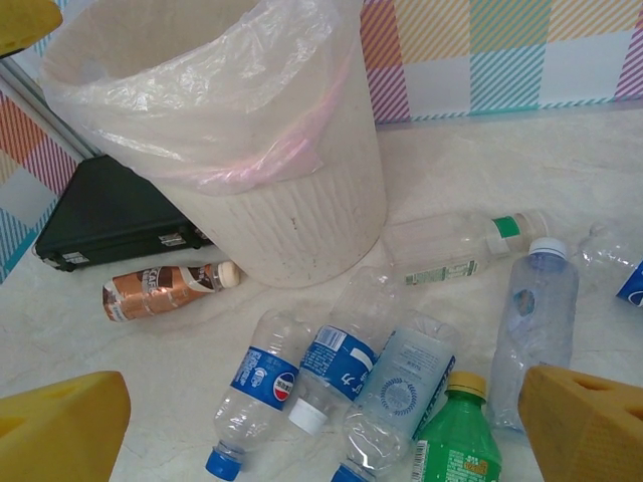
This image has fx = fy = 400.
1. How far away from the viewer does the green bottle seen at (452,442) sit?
roughly 11.2 inches
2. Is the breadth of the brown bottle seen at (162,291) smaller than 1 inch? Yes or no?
no
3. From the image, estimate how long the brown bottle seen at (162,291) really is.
roughly 6.7 inches
